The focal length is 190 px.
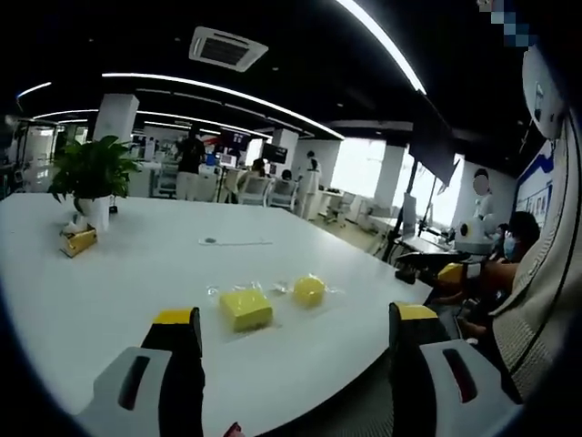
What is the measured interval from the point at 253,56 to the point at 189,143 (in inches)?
62.22

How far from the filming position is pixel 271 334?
1.043 feet

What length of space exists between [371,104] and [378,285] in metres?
4.108

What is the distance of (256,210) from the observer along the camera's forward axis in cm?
124.5

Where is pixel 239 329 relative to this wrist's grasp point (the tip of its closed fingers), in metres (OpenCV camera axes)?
(-0.101, 0.156, 0.183)

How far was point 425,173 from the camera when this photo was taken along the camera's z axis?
396.8 cm

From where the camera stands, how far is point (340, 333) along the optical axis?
0.353 m

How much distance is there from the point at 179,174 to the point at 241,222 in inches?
88.68

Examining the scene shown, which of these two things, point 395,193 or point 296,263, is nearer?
point 296,263

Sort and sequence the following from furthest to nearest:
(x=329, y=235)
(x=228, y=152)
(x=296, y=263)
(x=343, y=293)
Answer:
(x=228, y=152)
(x=329, y=235)
(x=296, y=263)
(x=343, y=293)

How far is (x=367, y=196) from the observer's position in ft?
16.834

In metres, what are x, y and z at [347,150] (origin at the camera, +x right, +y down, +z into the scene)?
(1.684, -2.160, 5.711)

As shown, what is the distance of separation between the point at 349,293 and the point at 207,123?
6.889 meters

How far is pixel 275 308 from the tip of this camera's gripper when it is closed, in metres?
0.318

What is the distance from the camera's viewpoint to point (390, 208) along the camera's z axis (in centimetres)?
439.6

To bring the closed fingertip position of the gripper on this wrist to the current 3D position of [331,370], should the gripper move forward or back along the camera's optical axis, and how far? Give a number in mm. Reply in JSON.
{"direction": "forward", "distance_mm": 128}

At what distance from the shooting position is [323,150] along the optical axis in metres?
6.381

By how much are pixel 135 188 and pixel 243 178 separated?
1.823 m

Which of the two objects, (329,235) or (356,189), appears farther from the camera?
(356,189)

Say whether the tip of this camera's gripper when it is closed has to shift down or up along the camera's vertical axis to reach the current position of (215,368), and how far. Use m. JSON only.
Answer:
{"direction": "down", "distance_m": 0.178}

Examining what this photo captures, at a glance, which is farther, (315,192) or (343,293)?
(315,192)

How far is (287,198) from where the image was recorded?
3719 millimetres

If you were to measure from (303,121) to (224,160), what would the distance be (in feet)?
11.542

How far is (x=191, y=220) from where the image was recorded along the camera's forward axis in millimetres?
780

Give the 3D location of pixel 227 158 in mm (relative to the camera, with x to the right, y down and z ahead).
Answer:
(-1321, -1173, 3505)

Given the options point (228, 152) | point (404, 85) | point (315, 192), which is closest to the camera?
point (404, 85)

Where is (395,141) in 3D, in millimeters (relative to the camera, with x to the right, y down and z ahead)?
(2795, -2146, 4545)
